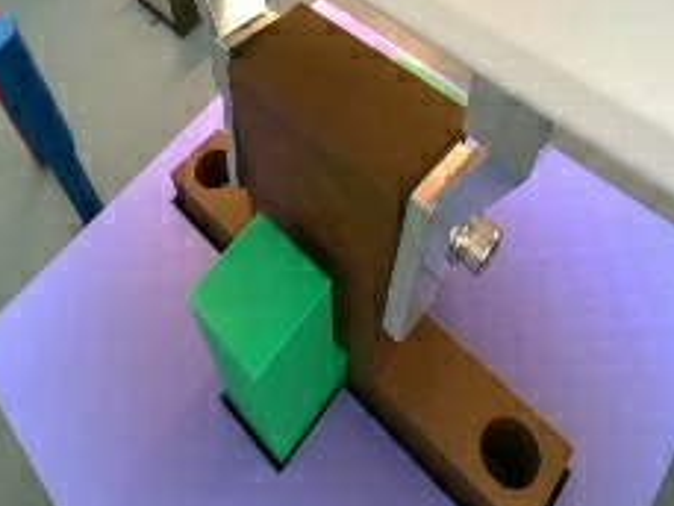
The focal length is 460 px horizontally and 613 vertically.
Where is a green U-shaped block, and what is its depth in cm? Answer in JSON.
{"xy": [263, 310], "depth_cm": 13.1}
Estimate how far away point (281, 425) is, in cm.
15.1
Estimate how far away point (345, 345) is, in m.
0.170
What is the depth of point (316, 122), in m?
0.126
